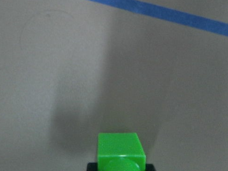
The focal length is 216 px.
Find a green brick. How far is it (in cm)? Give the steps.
Location: (121, 150)
Edges: (97, 151), (144, 151)
Apparent size = 144 - 97 = 47 px
Real size ≈ 3.1 cm
Depth = focal length · real size / apparent size = 216 · 3.1 / 47 = 14.2 cm
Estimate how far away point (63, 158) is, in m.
0.177
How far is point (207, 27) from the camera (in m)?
0.177
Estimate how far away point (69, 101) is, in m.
0.177
